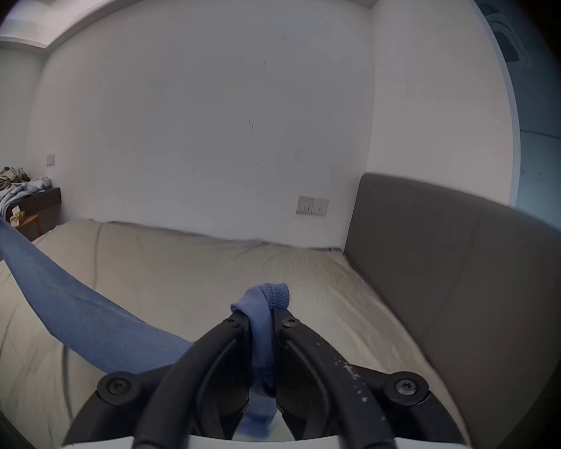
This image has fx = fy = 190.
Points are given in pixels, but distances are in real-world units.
Going straight from the spot at column 175, row 144 to the spot at column 403, row 128 covers 1172 mm.
Going straight from the spot at column 430, row 201 to the spot at column 306, row 193 covers 653 mm.
Going straight from the spot at column 351, row 143 to the spot at column 149, row 297 covers 1188 mm.
When the spot at column 341, row 237 and the spot at column 175, row 144 are compared by camera distance, the farther is the spot at column 341, row 237.
The distance from the camera to the spot at column 403, row 128 is 693 mm.
